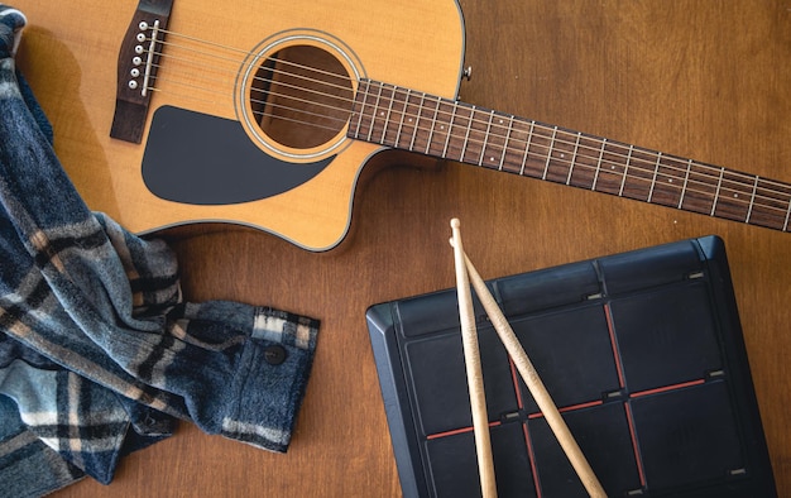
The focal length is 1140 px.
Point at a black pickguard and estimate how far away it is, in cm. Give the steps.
Position in the image: (212, 162)
Opposite edges: (147, 147), (308, 180)
Apparent span = sqrt((308 - 147)^2 + (180 - 147)^2) = 164 px
True span ≈ 15.7 cm
Distance from the camera = focal length * true span / apparent span = 1140 * 15.7 / 164 = 109.1 cm
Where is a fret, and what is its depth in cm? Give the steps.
Position in the image: (375, 113)
Opposite edges: (368, 140), (382, 84)
Apparent span = sqrt((382 - 368)^2 + (140 - 84)^2) = 58 px
True span ≈ 5.5 cm
Distance from the camera = focal length * true span / apparent span = 1140 * 5.5 / 58 = 108.1 cm
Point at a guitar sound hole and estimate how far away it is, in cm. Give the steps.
Position in the image: (301, 96)
Opposite edges: (296, 147), (307, 46)
Apparent span = sqrt((307 - 296)^2 + (147 - 46)^2) = 102 px
True span ≈ 10.1 cm
Distance from the camera = focal length * true span / apparent span = 1140 * 10.1 / 102 = 112.9 cm
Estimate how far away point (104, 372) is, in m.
1.125
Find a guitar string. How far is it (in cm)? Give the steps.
Position in the image: (397, 91)
Opposite edges: (164, 30), (751, 182)
Apparent span = sqrt((751 - 164)^2 + (182 - 30)^2) = 606 px
True span ≈ 57.6 cm
Distance from the camera = focal length * true span / apparent span = 1140 * 57.6 / 606 = 108.4 cm
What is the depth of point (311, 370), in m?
1.175
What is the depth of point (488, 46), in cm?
119.7
